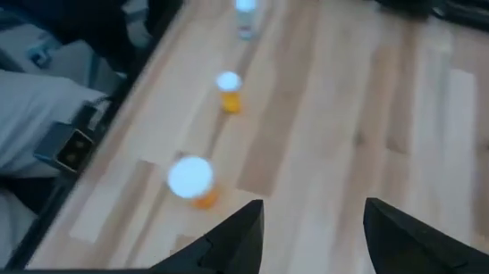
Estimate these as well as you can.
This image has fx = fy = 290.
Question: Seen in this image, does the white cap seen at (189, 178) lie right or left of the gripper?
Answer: left

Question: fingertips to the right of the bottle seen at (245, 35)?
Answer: yes

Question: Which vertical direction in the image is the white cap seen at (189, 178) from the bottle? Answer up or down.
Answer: down

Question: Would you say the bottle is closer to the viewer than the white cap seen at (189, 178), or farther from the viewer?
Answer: farther

